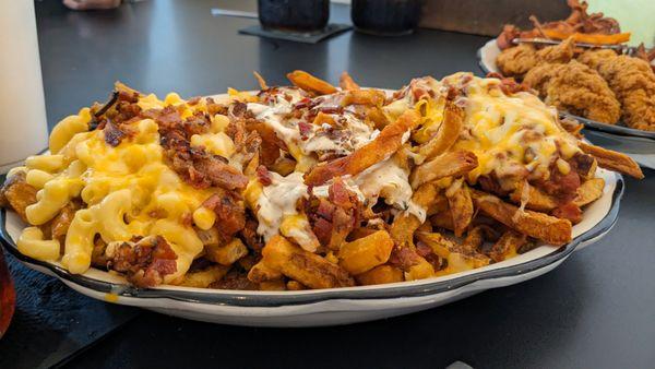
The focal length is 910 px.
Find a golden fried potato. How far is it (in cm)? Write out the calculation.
Pixel: (366, 152)
Edge pixels: (307, 183), (418, 120)
Size in pixels = √((418 - 307)² + (183 - 120)²) = 128 px
Actual size ≈ 7.1 cm
Depth = focal length · actual size / size in pixels = 910 · 7.1 / 128 = 50.5 cm
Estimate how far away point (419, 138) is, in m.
0.552
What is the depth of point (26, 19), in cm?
63.3
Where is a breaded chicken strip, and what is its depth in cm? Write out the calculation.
Pixel: (583, 93)
Edge pixels: (551, 78), (620, 114)
Size in pixels = √((620 - 551)² + (114 - 78)²) = 78 px
Actual size ≈ 6.3 cm
Depth = focal length · actual size / size in pixels = 910 · 6.3 / 78 = 73.5 cm
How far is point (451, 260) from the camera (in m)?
0.502
